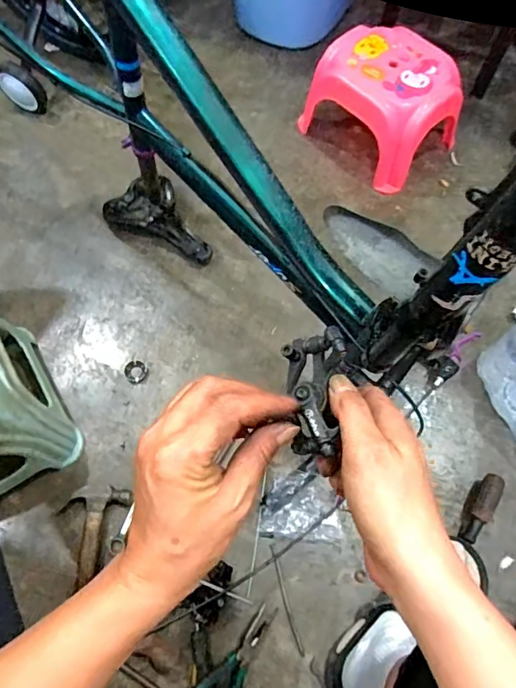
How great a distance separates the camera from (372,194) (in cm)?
104.2

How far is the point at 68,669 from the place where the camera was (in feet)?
0.911

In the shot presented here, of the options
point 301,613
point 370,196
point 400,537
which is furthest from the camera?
point 370,196

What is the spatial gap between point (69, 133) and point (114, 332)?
520mm

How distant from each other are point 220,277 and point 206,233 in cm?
10.3

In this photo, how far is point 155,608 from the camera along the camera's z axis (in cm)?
29.6

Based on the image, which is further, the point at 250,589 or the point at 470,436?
the point at 470,436

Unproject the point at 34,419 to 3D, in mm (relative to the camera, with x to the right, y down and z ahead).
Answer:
(-321, 109, 716)

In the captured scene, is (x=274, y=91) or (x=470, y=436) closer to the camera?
(x=470, y=436)

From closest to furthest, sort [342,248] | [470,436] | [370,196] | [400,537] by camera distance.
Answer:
[400,537], [342,248], [470,436], [370,196]

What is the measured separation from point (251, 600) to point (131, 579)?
509 millimetres

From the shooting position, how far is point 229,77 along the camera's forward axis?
3.879 feet

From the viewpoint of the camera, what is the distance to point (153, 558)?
0.293 m

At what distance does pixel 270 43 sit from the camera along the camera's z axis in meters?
1.209

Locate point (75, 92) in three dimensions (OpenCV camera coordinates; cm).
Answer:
(-28.2, -38.8, 76.9)

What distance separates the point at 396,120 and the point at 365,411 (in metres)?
0.797

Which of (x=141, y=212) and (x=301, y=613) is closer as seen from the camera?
(x=301, y=613)

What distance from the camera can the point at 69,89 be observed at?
2.477 ft

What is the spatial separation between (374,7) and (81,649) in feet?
4.766

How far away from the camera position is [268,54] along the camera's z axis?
1.206 meters

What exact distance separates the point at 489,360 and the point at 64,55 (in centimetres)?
124.6

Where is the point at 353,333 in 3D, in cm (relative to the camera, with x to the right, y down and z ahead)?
(12.9, -1.5, 67.6)

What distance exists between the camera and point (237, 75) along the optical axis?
3.889ft
